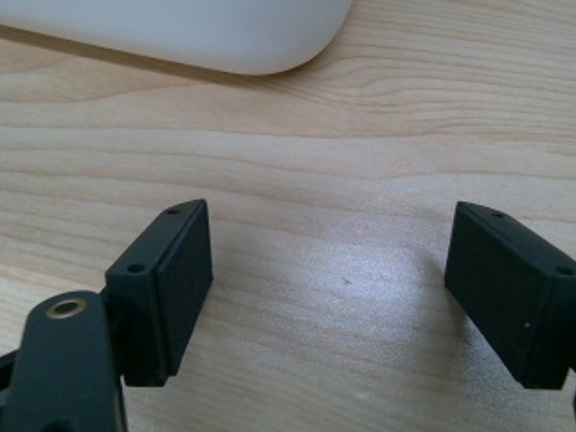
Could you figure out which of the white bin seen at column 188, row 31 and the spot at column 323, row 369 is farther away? white bin seen at column 188, row 31
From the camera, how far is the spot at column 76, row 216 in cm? 11.6
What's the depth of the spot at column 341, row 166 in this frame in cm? 12.3
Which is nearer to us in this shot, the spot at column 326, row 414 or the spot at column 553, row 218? spot at column 326, row 414
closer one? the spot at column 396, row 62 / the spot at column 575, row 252 spot at column 575, row 252
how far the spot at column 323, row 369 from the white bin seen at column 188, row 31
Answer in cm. 10.4
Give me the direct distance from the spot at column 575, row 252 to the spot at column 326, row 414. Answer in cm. 8.3
